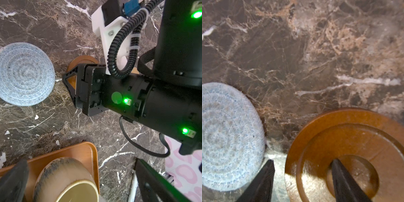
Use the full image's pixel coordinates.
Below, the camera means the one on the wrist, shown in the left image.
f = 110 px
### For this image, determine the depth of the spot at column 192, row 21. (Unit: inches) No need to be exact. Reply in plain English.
The camera sees the spot at column 192, row 21 at a depth of 3 in.

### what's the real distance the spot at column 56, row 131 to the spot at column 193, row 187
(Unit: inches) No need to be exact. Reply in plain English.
Measured in 3D, the distance from the spot at column 56, row 131 to the spot at column 193, row 187 is 26 in.

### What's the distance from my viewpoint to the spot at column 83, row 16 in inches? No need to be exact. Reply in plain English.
The distance from the camera to the spot at column 83, row 16 is 11 in.

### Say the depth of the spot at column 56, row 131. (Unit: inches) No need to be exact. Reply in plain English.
By my estimate, the spot at column 56, row 131 is 9 in from the camera.

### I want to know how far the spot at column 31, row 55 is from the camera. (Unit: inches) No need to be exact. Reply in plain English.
The depth of the spot at column 31, row 55 is 7 in.

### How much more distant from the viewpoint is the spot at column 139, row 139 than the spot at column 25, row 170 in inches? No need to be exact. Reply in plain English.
The depth of the spot at column 139, row 139 exceeds that of the spot at column 25, row 170 by 14 in.

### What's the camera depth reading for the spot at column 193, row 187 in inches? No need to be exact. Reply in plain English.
The spot at column 193, row 187 is at a depth of 22 in.

